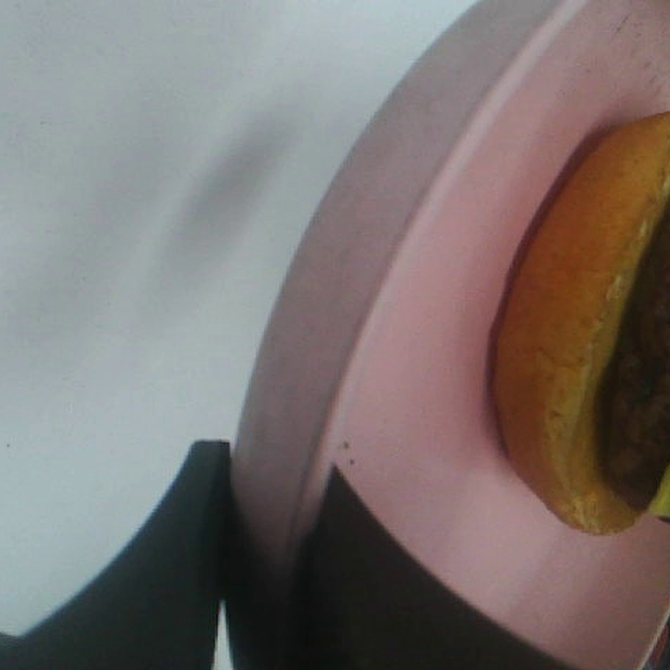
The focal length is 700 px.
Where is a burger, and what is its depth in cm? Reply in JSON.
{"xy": [602, 328], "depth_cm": 13.0}
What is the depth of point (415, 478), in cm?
14.0
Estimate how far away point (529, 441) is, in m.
0.141
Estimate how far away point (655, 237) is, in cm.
13.3
